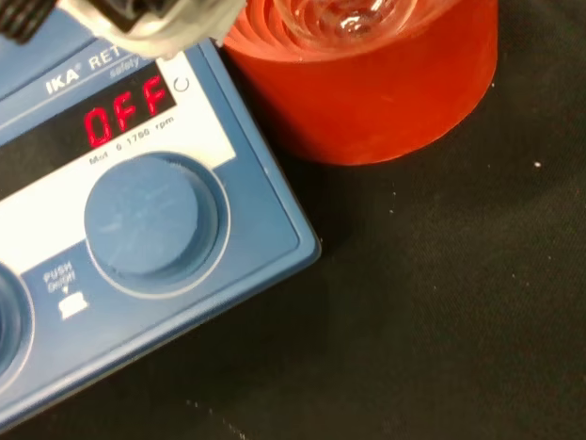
1. Find the distance between pixel [134, 408] and the camera. Answer in centimetres.
17cm
2. Work out how far pixel [81, 373] is from the camera's viewpoint. Answer in centimetres.
16cm
3. Pixel [492, 330] and pixel [96, 423]: distance, in centimetres?
12cm
4. What's the range from the camera to pixel [561, 430], in centimetres?
14cm
5. How much distance separates the camera from pixel [492, 330], in centimetres?
16cm
6. Can you estimate how far pixel [81, 373] is from pixel [561, 430], in centimetres?
12cm
7. Pixel [96, 423] is how far from the camera, in centimetres?
18cm
8. Compute the depth of pixel [258, 69] in camera coordinates. Answer in centimetres.
17cm
